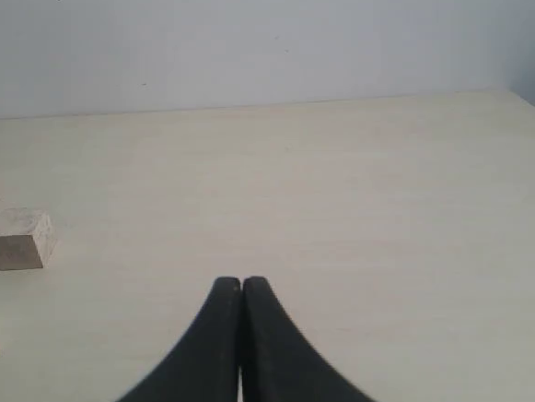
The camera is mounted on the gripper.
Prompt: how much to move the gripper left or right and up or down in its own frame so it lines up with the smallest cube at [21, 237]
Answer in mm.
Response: left 180 mm, down 104 mm

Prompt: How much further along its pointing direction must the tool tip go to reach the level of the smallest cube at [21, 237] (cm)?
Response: 24.6 cm

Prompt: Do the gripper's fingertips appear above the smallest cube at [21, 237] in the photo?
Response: no

